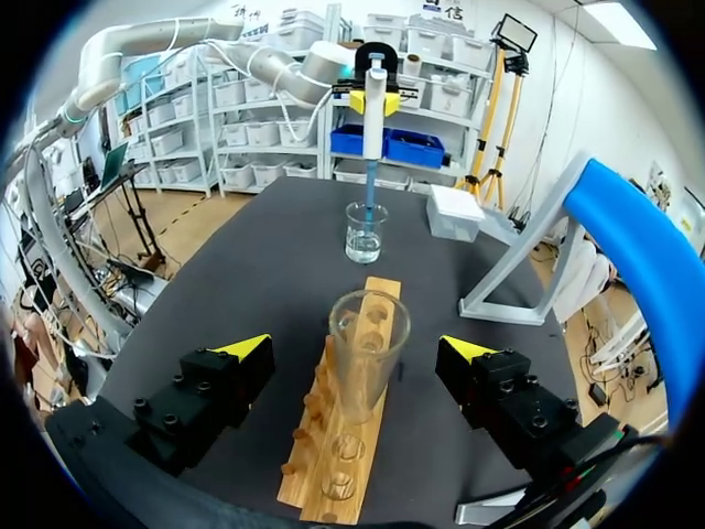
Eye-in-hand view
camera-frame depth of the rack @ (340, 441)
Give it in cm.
11.8 cm.
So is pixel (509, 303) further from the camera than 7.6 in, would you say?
Yes.
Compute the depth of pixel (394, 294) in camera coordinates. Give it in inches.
8.9 in.
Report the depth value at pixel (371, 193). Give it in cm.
33.3 cm.
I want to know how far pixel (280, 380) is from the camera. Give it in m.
0.223 m.
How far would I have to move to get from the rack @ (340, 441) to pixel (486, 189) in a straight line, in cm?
235.6 cm.
